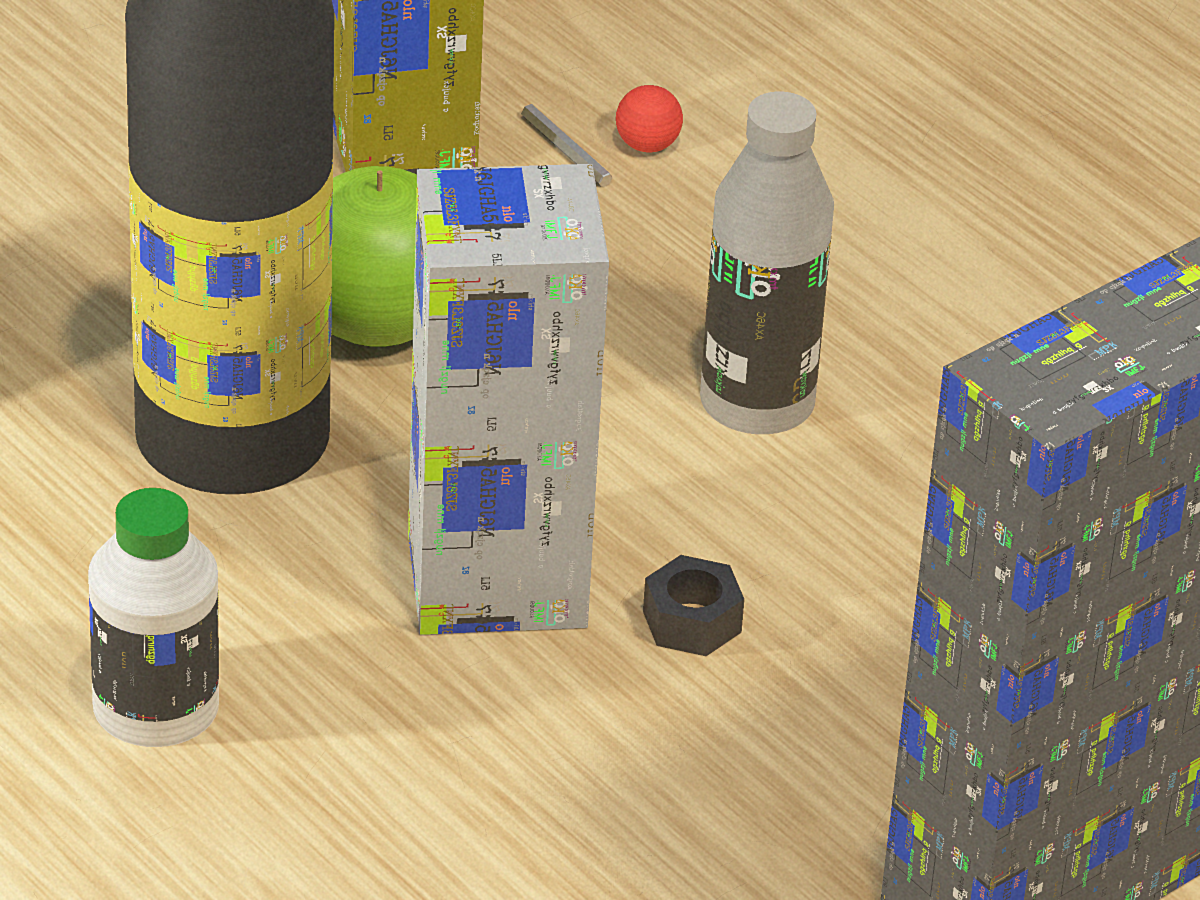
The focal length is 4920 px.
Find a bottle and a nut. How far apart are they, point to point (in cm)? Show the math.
Bottle: at (768, 274), depth ≈ 217.9 cm
Nut: at (693, 589), depth ≈ 214.8 cm
Gap in the image plane ≈ 14.3 cm
Depth gap = 217.9 - 214.8 = 3.1 cm
Distance = √(gap in the image plane² + depth gap²) = √(14.3² + 3.1²) = 14.6 cm
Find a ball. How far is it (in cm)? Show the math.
Position in the image: (649, 118)
Edge pixels: (616, 118), (682, 118)
Size in the image = 682 - 616 = 66 px
Real size ≈ 3.2 cm
Depth = focal length × real size / size in the image = 4920 × 3.2 / 66 = 238.5 cm
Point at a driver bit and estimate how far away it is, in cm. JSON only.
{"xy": [565, 143], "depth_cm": 238.6}
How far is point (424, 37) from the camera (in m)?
2.307
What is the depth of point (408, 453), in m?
2.220
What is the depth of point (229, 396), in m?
2.156
